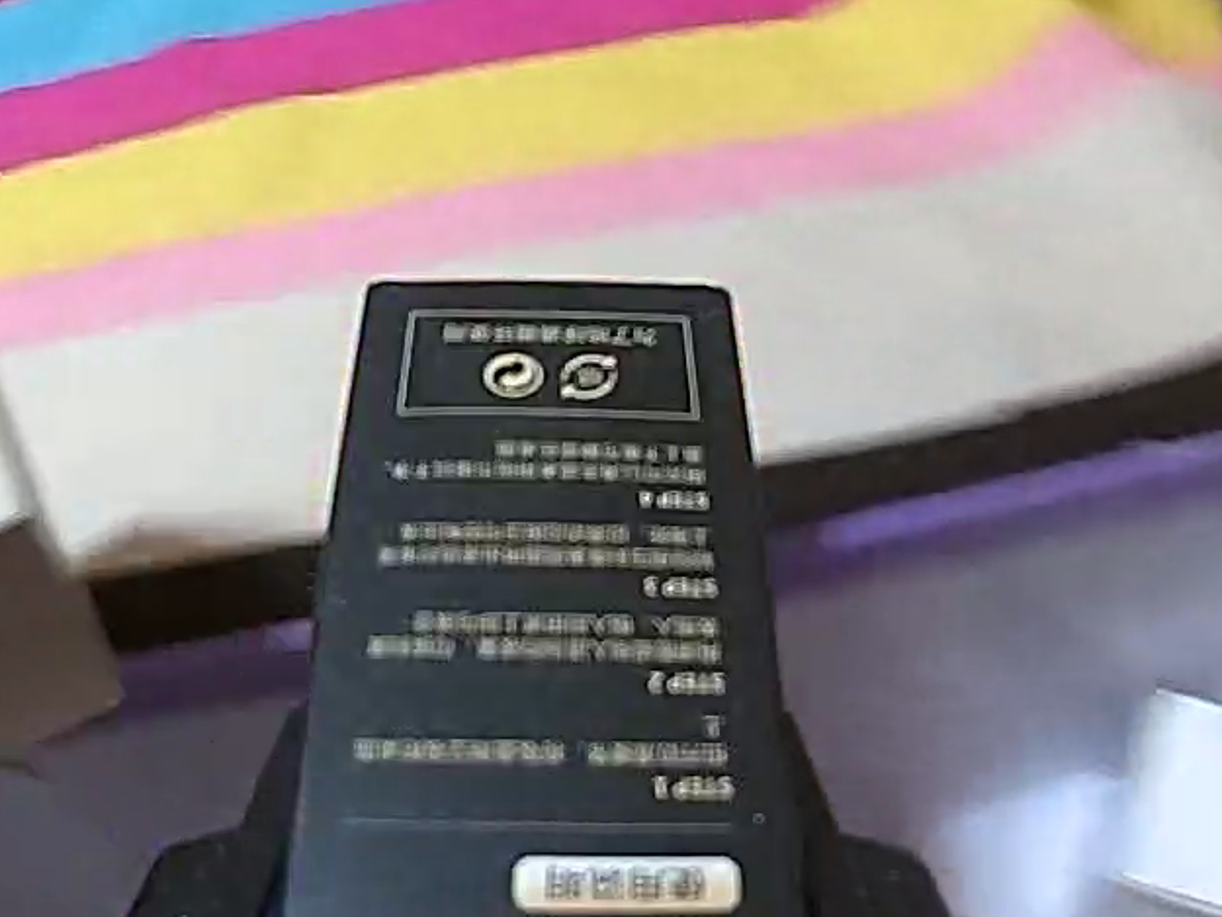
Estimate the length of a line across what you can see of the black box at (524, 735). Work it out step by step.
Actual span ≈ 4.1 cm
Endpoints: (305, 735), (785, 735)
Apparent span = 785 - 305 = 480 px
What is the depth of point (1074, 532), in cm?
15.8
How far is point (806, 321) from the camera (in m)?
0.209
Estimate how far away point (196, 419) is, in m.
0.210
